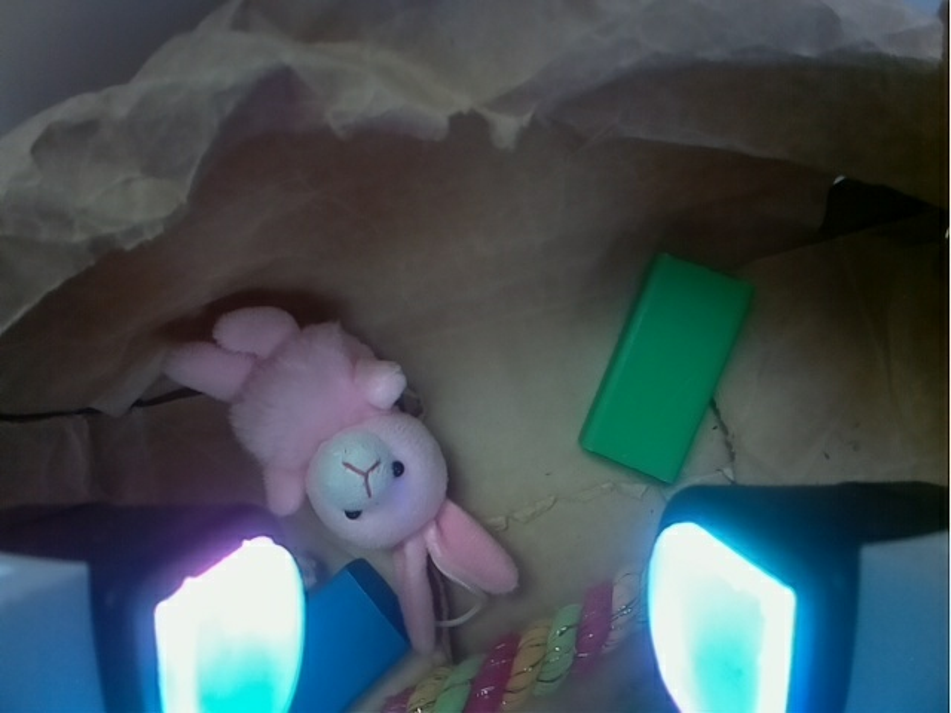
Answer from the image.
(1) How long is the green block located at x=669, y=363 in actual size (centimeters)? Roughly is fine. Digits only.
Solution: 6
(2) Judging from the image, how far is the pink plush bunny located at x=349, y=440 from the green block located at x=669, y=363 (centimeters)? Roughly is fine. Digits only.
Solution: 9
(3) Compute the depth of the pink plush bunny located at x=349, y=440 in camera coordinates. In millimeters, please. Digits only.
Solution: 117
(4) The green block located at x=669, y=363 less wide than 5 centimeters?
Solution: Yes.
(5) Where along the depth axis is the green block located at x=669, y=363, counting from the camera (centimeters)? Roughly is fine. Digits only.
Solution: 13
